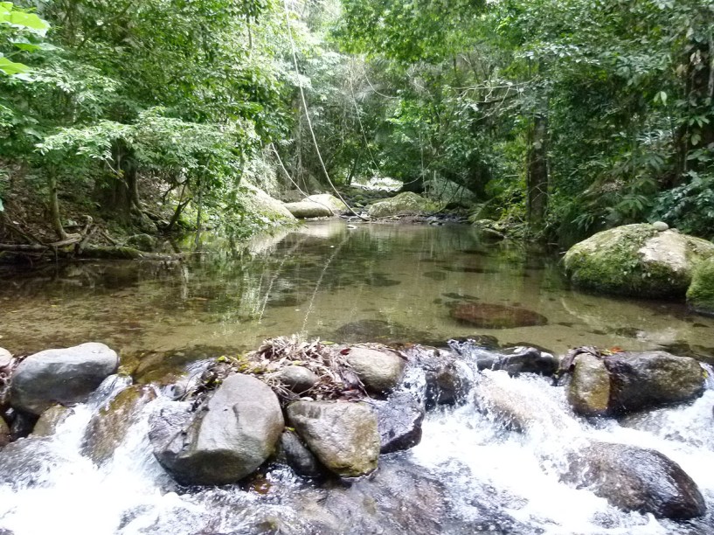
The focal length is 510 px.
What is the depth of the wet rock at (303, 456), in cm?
328.1
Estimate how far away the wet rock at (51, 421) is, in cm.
364.1
